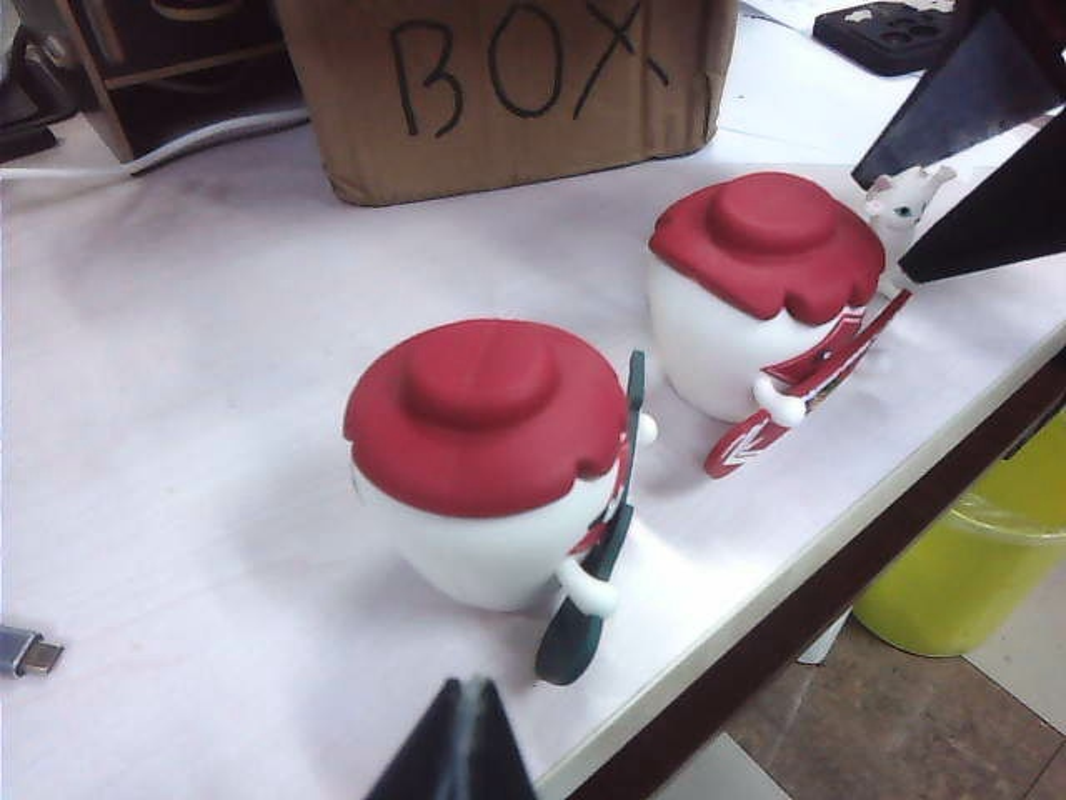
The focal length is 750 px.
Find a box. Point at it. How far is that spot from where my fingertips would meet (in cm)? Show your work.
Where the fingertips would meet: at (473, 705), depth ≈ 9.5 cm
Box: at (438, 99), depth ≈ 33.0 cm
Forward = object depth − fingertip depth = 33.0 − 9.5 = 23.5 cm
Right of the fingertips ≈ -3.8 cm
Down from the fingertips ≈ -17.0 cm
Distance = √(forward² + right² + down²) = √(23.5² + (-3.8)² + (-17.0)²) = 29.3 cm
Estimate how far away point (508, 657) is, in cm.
19.7
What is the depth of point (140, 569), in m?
0.220
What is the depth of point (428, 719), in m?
0.087
